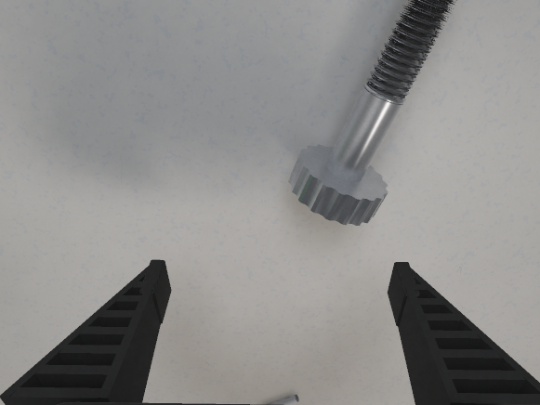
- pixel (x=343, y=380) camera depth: 28 cm
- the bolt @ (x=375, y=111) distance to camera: 14 cm
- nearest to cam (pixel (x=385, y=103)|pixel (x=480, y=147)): pixel (x=385, y=103)
